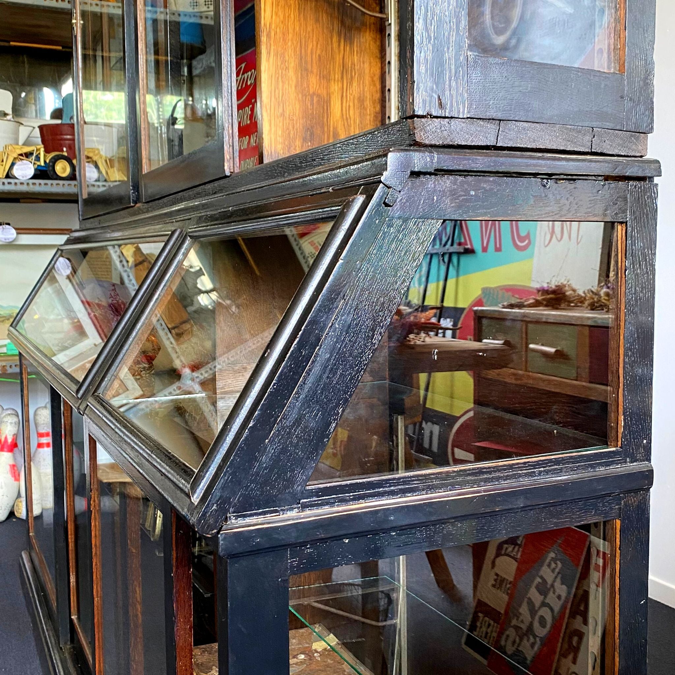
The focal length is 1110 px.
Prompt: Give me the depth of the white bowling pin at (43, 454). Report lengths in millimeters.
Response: Estimated at 3809 mm.

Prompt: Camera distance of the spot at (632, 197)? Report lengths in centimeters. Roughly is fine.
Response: Around 183 cm.

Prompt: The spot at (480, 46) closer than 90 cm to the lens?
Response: No

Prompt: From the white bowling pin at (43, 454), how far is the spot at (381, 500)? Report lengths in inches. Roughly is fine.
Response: About 94 in, straight-line.

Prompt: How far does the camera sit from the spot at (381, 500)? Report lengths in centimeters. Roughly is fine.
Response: The depth is 168 cm.

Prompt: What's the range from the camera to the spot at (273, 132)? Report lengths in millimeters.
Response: It's 2281 mm away.

